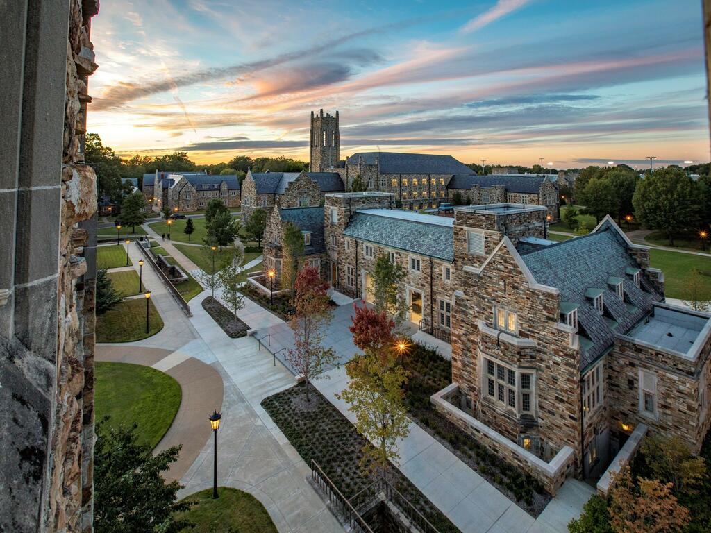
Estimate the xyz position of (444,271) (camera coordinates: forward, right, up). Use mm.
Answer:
(21219, 5134, -302)

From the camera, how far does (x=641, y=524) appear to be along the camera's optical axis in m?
8.27

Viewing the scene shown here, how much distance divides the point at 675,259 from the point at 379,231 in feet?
119

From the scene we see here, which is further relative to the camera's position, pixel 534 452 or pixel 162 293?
pixel 162 293

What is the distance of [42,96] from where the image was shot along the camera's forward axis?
2.09m

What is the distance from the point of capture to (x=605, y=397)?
13.0 meters

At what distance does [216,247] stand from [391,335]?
3233 cm

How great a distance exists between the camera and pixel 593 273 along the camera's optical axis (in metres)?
14.5

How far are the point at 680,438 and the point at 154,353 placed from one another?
76.3ft

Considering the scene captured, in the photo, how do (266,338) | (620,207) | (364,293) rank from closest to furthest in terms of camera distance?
(266,338) → (364,293) → (620,207)

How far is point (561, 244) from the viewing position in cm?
1467

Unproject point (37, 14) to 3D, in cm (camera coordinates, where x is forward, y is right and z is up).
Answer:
(204, -177, 141)

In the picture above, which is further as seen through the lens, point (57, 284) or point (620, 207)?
point (620, 207)

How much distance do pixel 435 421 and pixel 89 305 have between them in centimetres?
1333

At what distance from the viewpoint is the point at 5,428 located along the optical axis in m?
1.81

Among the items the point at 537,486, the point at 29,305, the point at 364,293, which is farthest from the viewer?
the point at 364,293

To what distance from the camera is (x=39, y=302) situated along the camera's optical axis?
2.08 metres

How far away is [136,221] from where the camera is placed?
56906 mm

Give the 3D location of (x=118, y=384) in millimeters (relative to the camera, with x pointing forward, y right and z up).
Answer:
(17266, -11188, -5586)

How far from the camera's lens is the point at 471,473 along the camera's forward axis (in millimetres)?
12086

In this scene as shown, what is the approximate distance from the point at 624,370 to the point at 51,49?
16.0 meters

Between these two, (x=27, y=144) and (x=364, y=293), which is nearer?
(x=27, y=144)

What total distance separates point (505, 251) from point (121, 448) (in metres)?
12.3
